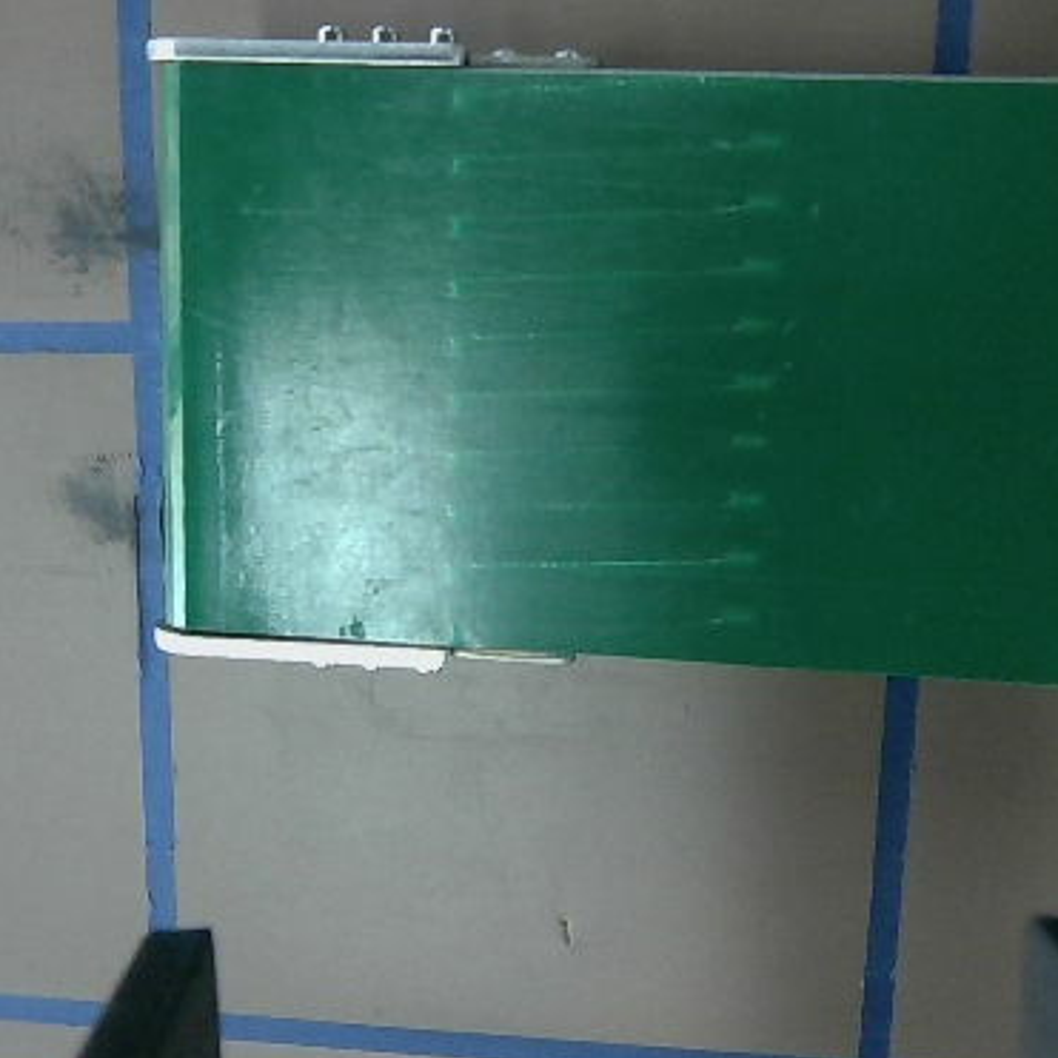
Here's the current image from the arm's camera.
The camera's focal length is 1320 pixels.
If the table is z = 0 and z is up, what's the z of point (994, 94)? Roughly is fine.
7cm.

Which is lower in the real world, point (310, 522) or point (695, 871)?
Point (695, 871).

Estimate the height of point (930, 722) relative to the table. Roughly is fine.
0cm.

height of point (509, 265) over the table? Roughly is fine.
7cm.

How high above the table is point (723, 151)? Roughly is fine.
7cm.

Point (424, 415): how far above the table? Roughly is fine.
7cm.

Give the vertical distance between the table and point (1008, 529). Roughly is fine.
7cm.

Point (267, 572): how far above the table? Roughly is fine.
7cm.

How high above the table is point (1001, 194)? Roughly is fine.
7cm.

